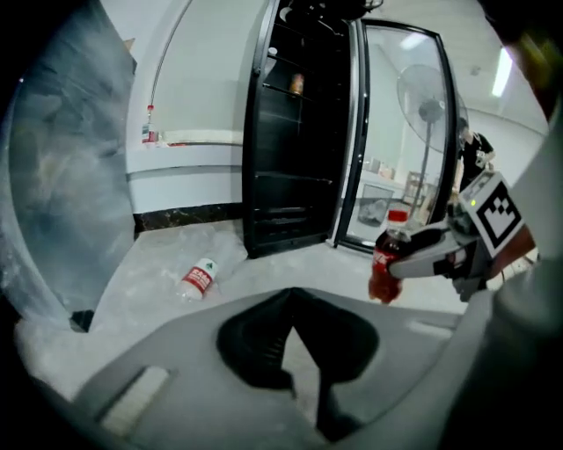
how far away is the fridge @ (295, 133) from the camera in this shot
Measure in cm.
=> Estimated at 59.1 centimetres.
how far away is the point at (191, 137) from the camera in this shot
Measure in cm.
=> Estimated at 58.2 centimetres.
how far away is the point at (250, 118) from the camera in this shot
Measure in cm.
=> Estimated at 25.8 centimetres.
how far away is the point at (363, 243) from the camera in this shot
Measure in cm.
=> Estimated at 46.5 centimetres.
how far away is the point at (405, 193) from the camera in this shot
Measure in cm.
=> Estimated at 213.7 centimetres.
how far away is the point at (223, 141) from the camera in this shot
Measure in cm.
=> Estimated at 67.7 centimetres.
